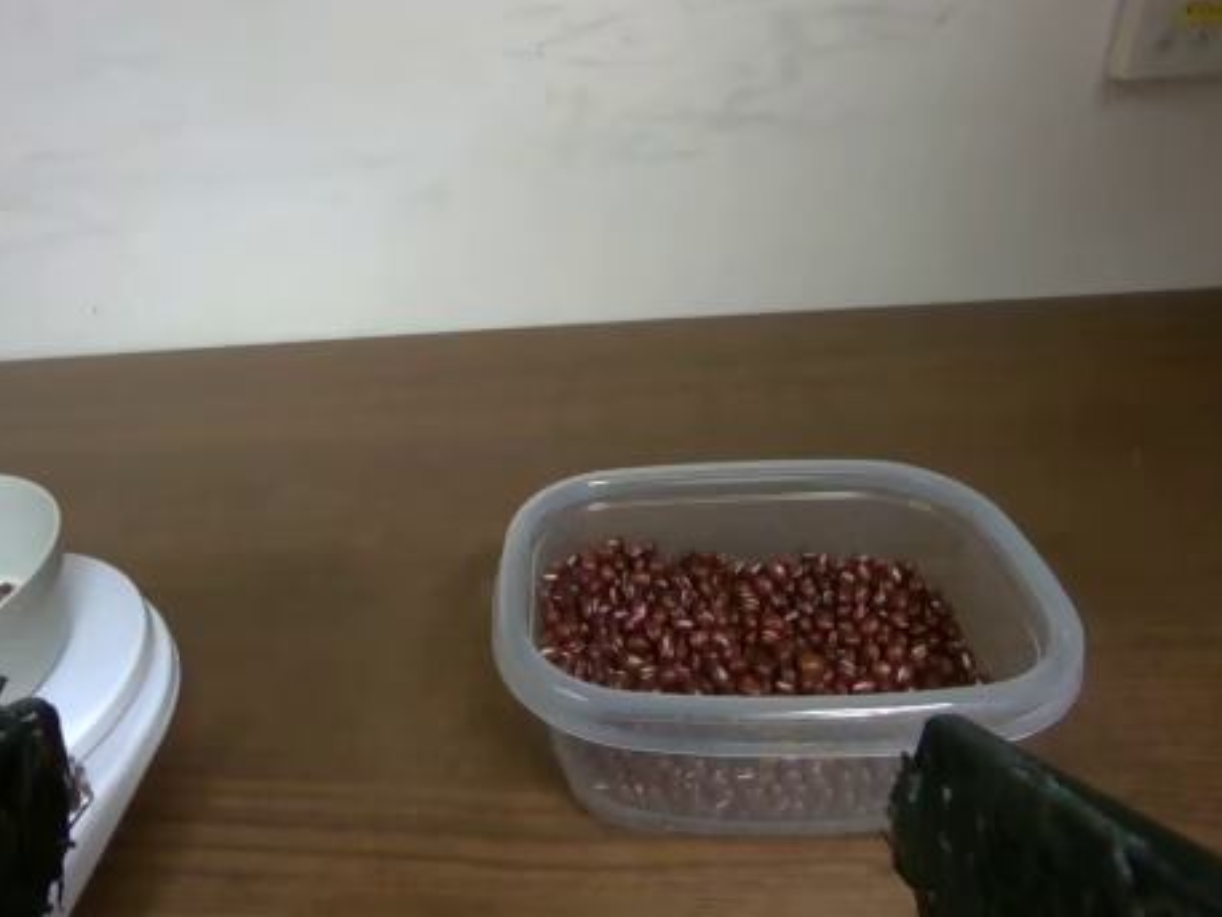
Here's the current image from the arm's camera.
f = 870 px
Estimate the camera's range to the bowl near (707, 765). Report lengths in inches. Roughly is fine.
Approximately 9 in

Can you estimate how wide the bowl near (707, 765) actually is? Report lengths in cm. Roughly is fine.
Approximately 16 cm

